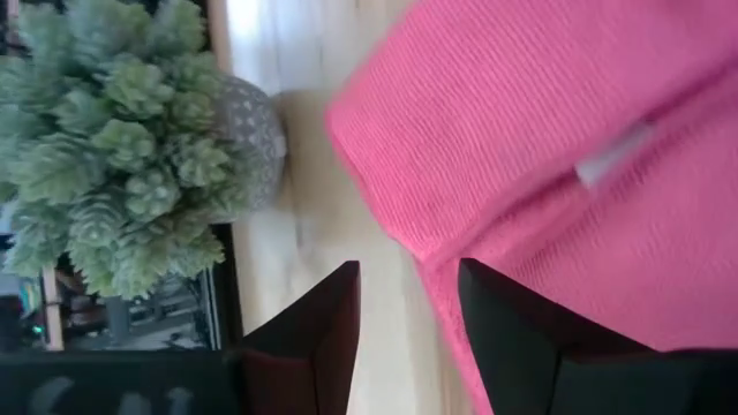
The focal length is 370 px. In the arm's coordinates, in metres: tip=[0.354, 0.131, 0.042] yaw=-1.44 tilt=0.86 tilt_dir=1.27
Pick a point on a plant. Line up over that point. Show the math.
Plant: pixel (115, 137)
Going straight down, the gripper lands at: (492, 258)
Offset right in the image ≈ -0.099 m
Offset up in the image ≈ 0.046 m
Image right, in the arm's axes = (cos(yaw), sin(yaw)) = (cos(-1.44), sin(-1.44)) = (0.130, -0.991)
Image up, in the arm's axes = (-sin(yaw), cos(yaw)) = (0.991, 0.130)
Move = offset right × image right + offset up × image up = -0.099 × (0.130, -0.991) + 0.046 × (0.991, 0.130) = (0.033, 0.104) m
Goal = tip + move = (0.354, 0.131) + (0.033, 0.104) = (0.387, 0.235) m
Distance to move = √(0.033² + 0.104²) = 0.109 m
Already lined up (within 0.02 m)? 0.109 ≥ 0.02, so no
